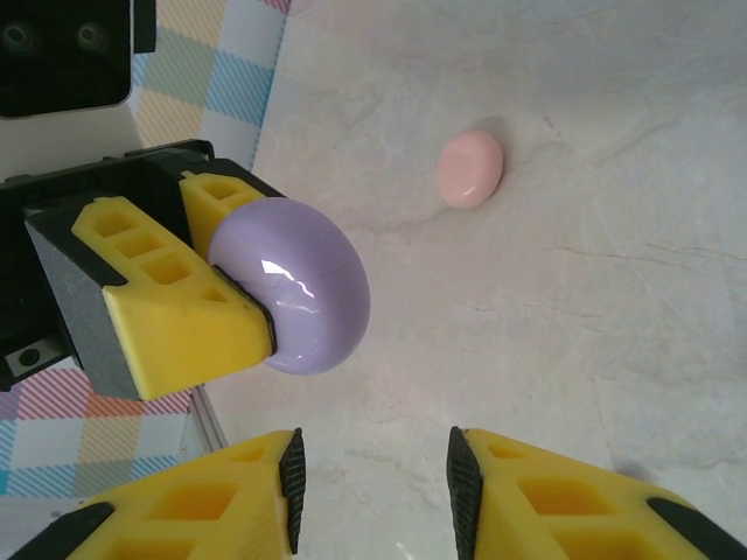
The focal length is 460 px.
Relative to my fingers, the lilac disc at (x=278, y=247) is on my left.
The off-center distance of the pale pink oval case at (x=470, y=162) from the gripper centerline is 6 centimetres right.
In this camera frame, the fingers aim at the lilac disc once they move up.
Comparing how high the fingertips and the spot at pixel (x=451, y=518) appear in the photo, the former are higher.
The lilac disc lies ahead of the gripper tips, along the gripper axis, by 3 centimetres.
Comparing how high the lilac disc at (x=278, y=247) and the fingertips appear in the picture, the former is higher.
